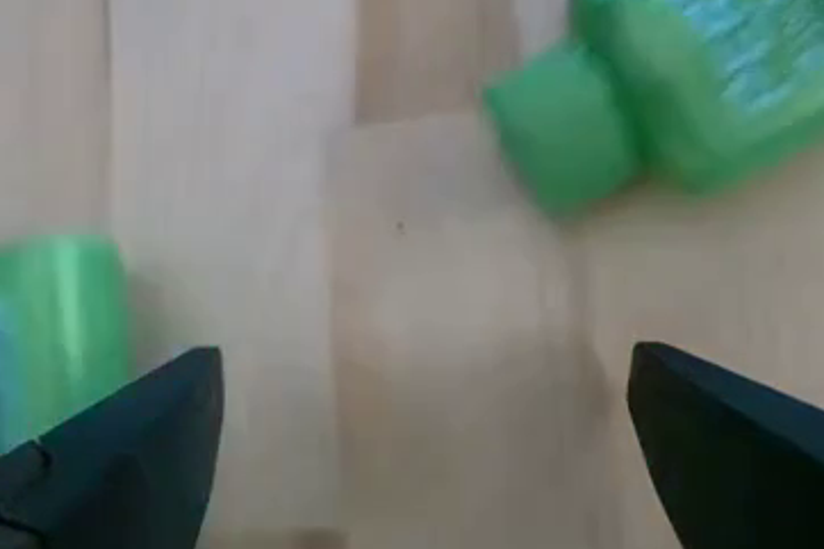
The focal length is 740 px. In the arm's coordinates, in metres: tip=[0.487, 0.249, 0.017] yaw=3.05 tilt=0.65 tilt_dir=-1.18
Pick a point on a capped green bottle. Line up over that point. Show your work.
Capped green bottle: at (765, 3)
Spot straight below the gripper: (460, 370)
Gap right in the picture ≈ 0.045 m
Gap up in the picture ≈ 0.044 m
Picture right, in the arm's axes = (cos(yaw), sin(yaw)) = (cos(3.05), sin(3.05)) = (-0.996, 0.091)
Picture up, in the arm's axes = (-sin(yaw), cos(yaw)) = (-0.091, -0.996)
Move = gap right × picture right + gap up × picture up = 0.045 × (-0.996, 0.091) + 0.044 × (-0.091, -0.996) = (-0.049, -0.040) m
New position = tip + move = (0.487, 0.249) + (-0.049, -0.040) = (0.438, 0.209) m
Distance to move = √((-0.049)² + (-0.040)²) = 0.063 m
Lined up before moving (within 0.02 m)? 0.063 ≥ 0.02, so no
